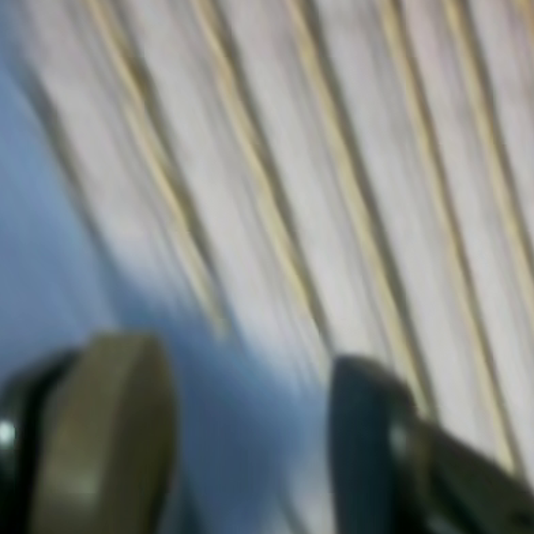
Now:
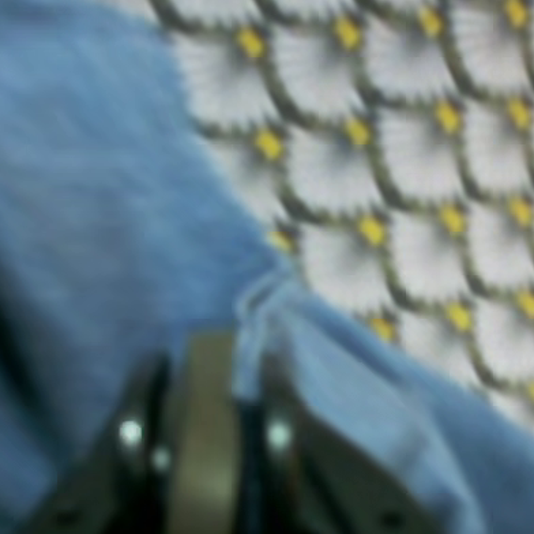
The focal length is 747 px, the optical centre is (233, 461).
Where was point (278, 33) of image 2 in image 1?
out of view
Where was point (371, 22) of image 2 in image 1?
out of view
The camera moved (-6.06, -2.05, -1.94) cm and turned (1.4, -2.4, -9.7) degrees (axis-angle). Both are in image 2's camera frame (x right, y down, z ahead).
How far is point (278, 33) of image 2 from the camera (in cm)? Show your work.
Same point in image 1: out of view, so can't triangulate
Depth by eye ≈ 20.0 cm
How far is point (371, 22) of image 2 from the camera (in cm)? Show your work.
Same point in image 1: out of view, so can't triangulate
Depth by eye ≈ 20.8 cm
